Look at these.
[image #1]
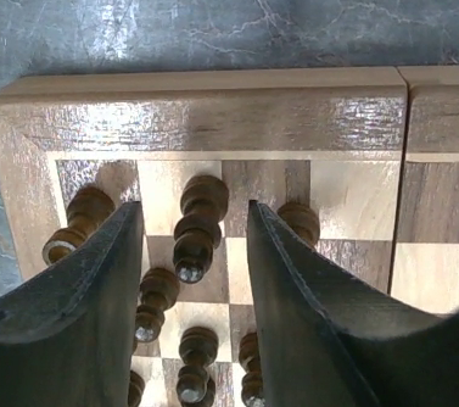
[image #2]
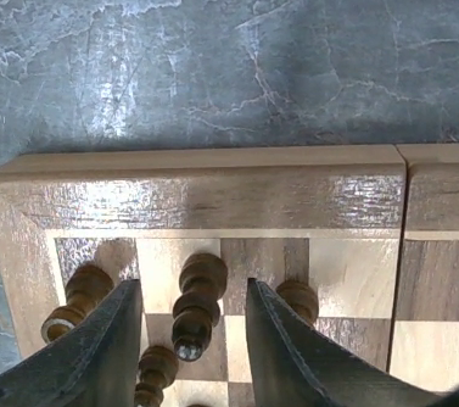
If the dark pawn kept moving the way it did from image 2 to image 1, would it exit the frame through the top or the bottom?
the top
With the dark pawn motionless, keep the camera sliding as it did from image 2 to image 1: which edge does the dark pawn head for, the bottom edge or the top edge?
the top edge
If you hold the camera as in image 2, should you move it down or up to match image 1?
down
